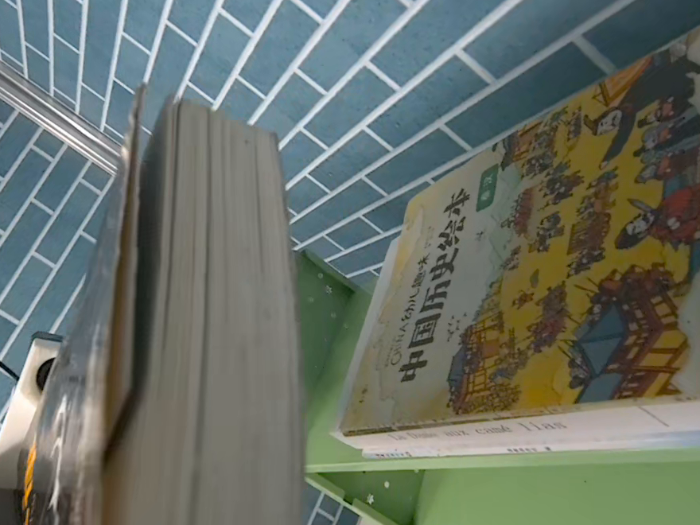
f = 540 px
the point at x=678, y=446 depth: 24.8 centimetres.
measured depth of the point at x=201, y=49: 52.1 centimetres.
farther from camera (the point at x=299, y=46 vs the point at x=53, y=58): The point at x=53, y=58.
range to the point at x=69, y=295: 71.0 centimetres.
